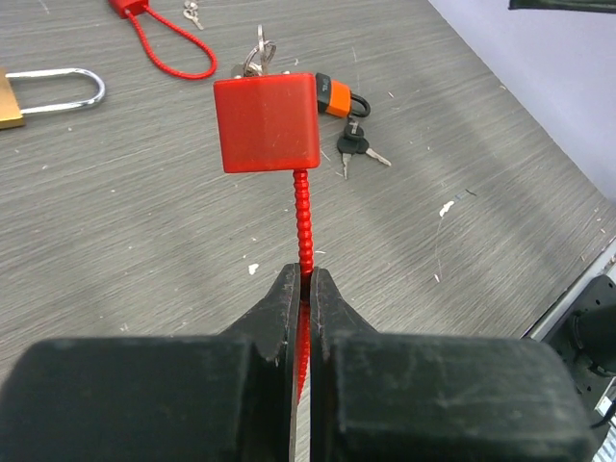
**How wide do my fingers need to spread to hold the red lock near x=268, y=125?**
3.2cm

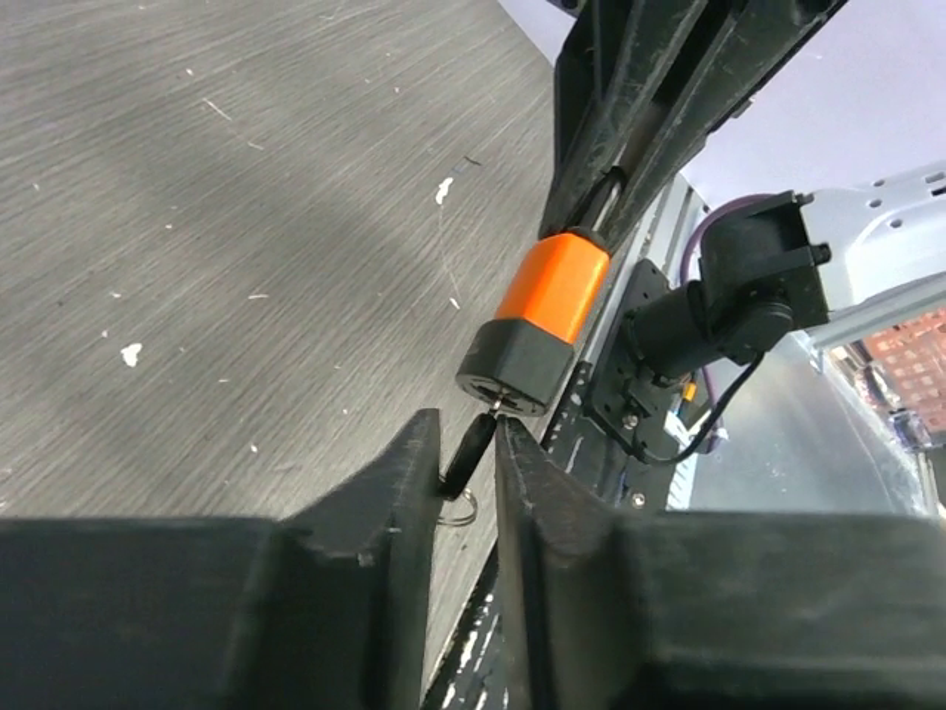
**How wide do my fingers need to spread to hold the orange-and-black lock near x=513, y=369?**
2.0cm

